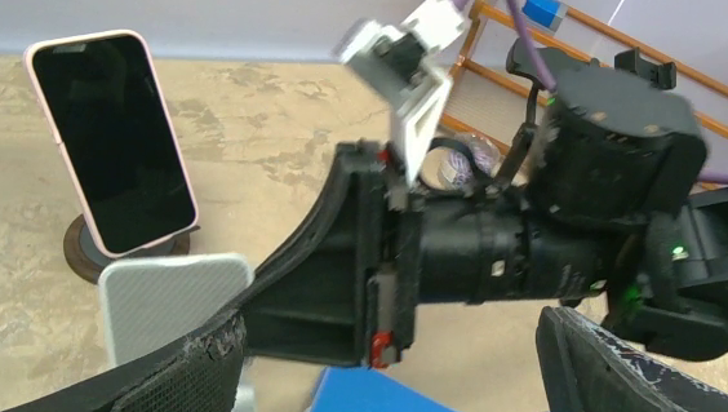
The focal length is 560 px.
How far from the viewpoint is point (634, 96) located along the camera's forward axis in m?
0.226

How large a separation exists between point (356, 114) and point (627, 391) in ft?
2.086

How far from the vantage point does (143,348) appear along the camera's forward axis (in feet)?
0.889

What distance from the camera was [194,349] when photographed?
119 mm

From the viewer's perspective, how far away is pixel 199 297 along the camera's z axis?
0.879ft

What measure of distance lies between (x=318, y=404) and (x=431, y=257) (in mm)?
211

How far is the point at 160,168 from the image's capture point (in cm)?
42.7

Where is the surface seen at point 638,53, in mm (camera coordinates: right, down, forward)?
(128, -71, 246)

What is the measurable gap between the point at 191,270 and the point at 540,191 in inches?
6.41

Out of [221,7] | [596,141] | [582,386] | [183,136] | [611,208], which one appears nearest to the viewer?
[582,386]

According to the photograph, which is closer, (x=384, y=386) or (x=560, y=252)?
(x=560, y=252)

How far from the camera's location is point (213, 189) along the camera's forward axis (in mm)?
560

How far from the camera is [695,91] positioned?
72.8 cm

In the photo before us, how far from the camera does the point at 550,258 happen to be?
0.258m

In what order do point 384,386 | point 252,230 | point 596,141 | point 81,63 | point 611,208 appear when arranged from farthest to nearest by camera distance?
point 252,230
point 384,386
point 81,63
point 611,208
point 596,141

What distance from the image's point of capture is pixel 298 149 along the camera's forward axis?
0.633m

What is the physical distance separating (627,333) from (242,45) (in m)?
0.620

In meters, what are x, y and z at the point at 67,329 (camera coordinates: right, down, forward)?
(-0.214, 0.091, 0.427)

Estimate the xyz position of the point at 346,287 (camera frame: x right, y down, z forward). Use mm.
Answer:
(-7, 39, 266)

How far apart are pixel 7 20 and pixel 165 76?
6.17 inches

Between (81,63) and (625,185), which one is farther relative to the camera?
(81,63)

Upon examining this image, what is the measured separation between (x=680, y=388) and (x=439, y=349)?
1.374ft

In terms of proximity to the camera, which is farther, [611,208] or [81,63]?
[81,63]
